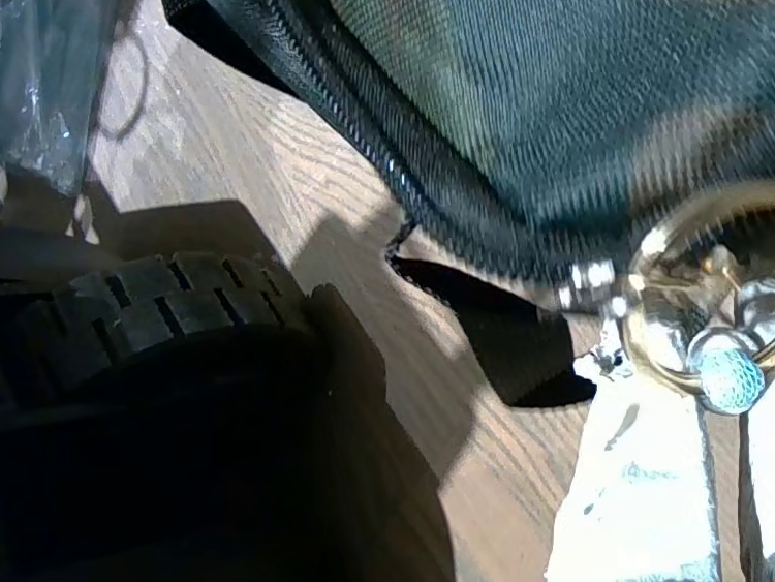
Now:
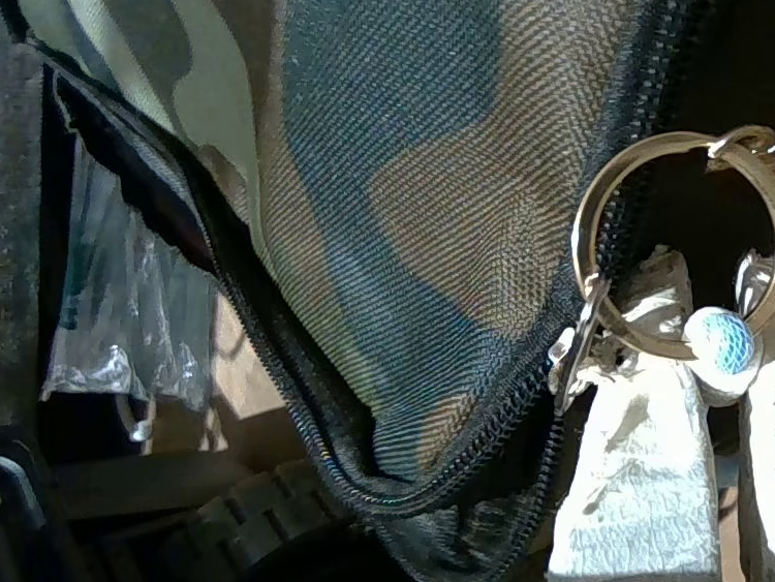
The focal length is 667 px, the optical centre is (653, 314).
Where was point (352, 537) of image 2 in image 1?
[231, 359]
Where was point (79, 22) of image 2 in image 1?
out of view
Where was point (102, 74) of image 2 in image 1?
out of view
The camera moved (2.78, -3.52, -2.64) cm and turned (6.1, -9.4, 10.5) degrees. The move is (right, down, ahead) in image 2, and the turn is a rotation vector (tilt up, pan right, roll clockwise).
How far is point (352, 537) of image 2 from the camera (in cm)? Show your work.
In image 1: (231, 359)
Lens distortion: small
Without the rotation = (231, 359) rotated by (-6.1, 9.4, -10.5) degrees = (385, 486)
Shift in y = 486 - 537 = -51 px
Pixels from centre = 486 - 314 = 172 px
Depth = (focal length · move down - pixels from centre · move ahead) / shift = (667 · (-3.52) - 172 · (-2.64)) / (-51) = (-2347.84 - (-454.08)) / (-51) = -1893.76 / (-51) = 37.1 cm
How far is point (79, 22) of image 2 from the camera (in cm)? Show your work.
In image 1: out of view, so can't triangulate
Depth ≈ 18.3 cm
